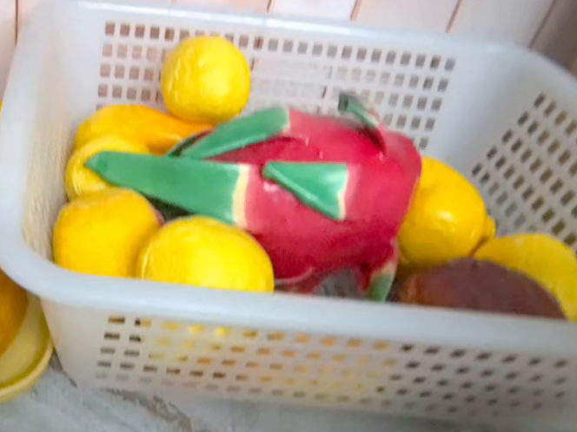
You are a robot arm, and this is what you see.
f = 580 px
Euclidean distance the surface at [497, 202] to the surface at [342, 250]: 174 millimetres
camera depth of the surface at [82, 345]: 239 millimetres
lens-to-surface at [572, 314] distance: 370 millimetres
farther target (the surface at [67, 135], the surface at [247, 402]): the surface at [67, 135]
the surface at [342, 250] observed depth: 330 millimetres
